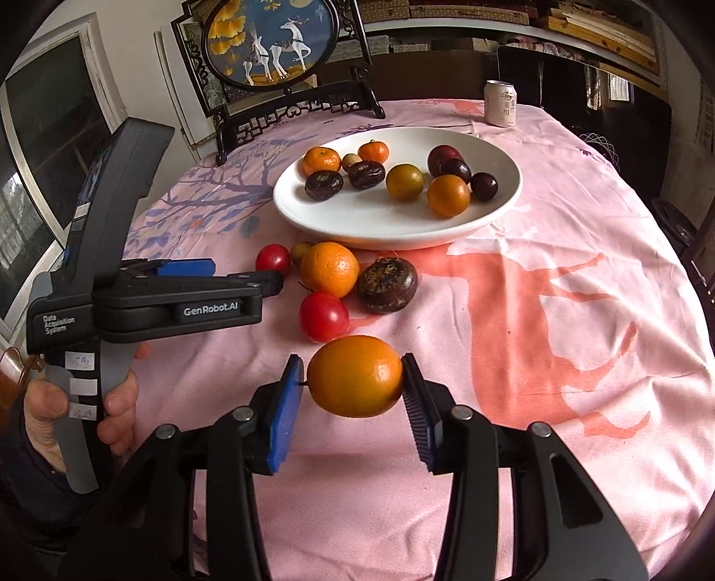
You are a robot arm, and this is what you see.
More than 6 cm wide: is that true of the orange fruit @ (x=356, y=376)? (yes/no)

No.

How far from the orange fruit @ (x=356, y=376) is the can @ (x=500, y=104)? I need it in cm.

Best guess: 52.9 cm.

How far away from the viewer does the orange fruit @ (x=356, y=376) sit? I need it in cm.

About 10.1 cm.

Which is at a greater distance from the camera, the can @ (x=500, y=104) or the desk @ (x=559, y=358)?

It would be the can.

